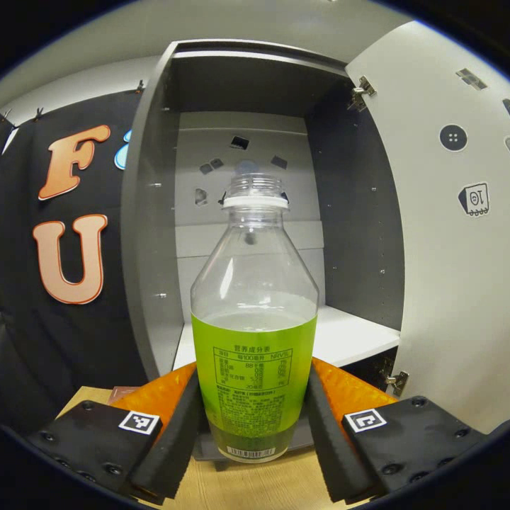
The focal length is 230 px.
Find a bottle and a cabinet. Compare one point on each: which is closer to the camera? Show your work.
Bottle: pixel (253, 333), depth ≈ 8.4 cm
Cabinet: pixel (146, 234), depth ≈ 25.2 cm
Depths: 8.4 < 25.2
Closer: bottle
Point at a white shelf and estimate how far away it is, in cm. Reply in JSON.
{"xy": [345, 336], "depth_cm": 33.6}
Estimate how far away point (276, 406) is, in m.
0.09
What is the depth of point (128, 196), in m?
0.20
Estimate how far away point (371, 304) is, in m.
0.39
